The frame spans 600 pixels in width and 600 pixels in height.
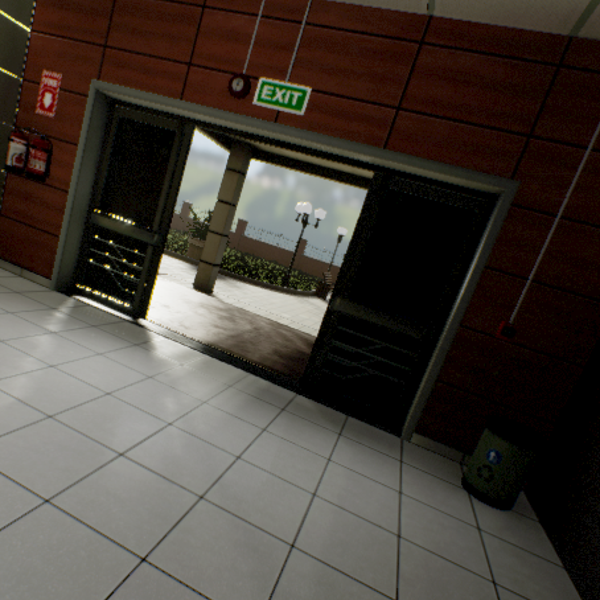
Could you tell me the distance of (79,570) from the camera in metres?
1.40

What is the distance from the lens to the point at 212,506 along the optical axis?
1996 mm

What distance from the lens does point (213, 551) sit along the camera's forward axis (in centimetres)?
172

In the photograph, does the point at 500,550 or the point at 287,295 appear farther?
the point at 287,295

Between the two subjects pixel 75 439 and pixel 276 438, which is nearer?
pixel 75 439

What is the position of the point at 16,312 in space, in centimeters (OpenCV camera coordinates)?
(-256, 12, 357)

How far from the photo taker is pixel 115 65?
168 inches

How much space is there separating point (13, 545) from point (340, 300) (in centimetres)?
307

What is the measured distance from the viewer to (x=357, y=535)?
219 cm

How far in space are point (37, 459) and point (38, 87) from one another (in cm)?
434

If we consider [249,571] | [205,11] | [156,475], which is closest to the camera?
[249,571]

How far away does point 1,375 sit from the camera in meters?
2.47

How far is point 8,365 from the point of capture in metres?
2.63

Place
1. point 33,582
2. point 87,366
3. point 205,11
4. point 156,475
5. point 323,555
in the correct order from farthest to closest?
point 205,11 > point 87,366 > point 156,475 > point 323,555 > point 33,582

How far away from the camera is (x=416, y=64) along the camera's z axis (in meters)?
3.62

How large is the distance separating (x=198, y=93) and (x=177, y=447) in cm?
329

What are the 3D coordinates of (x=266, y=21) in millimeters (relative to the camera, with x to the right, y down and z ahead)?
(-325, -2438, 3885)

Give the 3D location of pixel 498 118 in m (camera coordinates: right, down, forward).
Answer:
(1.49, -1.37, 3.51)

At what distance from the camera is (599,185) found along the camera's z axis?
3.38 metres

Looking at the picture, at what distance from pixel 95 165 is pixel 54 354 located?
252 centimetres

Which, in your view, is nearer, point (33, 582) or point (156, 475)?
point (33, 582)

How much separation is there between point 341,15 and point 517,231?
229 cm

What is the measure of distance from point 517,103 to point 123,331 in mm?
3867
